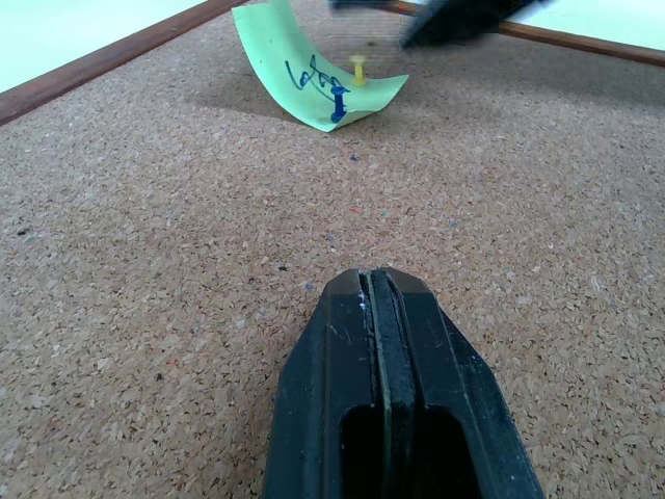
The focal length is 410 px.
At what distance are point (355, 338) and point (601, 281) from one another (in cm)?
8.9

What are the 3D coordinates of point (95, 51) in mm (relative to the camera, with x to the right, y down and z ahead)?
(-118, -100, 200)

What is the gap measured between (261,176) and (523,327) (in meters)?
0.096

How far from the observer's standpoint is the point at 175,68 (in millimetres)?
198

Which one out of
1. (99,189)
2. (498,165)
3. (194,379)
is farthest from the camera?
(498,165)

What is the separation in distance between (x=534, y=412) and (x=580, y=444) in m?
0.010

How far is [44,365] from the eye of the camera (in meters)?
0.093

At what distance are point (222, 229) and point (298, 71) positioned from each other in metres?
0.098

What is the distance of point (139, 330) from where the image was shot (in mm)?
101

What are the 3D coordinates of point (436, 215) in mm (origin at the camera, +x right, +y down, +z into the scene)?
(34, -12, 135)

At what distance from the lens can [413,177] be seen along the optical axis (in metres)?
0.149

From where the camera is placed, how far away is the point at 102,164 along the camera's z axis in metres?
0.144

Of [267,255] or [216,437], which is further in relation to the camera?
[267,255]

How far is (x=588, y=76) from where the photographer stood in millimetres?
216

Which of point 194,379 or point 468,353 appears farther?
point 194,379

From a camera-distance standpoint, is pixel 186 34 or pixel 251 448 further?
pixel 186 34

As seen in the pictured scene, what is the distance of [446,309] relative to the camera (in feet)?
0.359

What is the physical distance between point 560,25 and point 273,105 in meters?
0.227

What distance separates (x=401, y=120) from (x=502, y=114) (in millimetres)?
48

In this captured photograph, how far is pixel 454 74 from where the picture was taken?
0.686 ft

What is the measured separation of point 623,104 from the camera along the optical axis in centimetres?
19.6

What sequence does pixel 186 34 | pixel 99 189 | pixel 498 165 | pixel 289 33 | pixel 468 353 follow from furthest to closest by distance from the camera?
1. pixel 186 34
2. pixel 289 33
3. pixel 498 165
4. pixel 99 189
5. pixel 468 353

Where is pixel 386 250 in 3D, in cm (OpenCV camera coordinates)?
(1.6, 0.0, 12.3)
